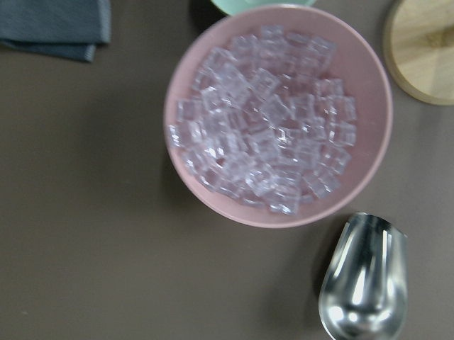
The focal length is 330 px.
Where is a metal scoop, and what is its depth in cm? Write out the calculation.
Pixel: (363, 297)
Endpoints: (325, 276), (406, 276)
Size in pixels = 406 - 325 = 81 px
Physical size ≈ 9.5 cm
Depth = focal length · physical size / size in pixels = 330 · 9.5 / 81 = 38.7 cm
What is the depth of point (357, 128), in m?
0.337
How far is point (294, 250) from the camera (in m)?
0.401
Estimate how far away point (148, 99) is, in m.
0.389
